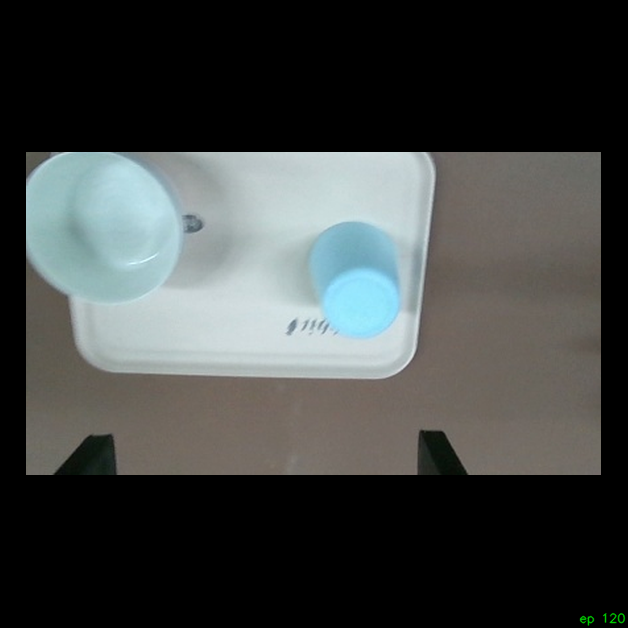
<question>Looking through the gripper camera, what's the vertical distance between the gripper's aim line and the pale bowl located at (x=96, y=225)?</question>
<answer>Looks like 59 millimetres up.</answer>
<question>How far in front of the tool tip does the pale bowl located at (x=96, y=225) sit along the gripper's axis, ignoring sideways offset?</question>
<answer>That'd be 249 millimetres.</answer>
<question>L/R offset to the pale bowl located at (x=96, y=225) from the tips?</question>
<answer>Looks like 154 millimetres to the left.</answer>
